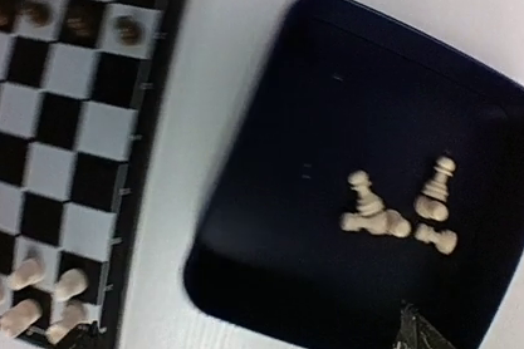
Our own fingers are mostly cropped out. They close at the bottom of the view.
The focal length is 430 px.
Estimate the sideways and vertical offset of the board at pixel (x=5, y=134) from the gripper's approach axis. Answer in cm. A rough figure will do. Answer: left: 16cm, down: 3cm
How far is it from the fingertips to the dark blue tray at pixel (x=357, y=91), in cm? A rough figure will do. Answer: 21cm
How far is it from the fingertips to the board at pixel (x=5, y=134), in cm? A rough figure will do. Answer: 23cm
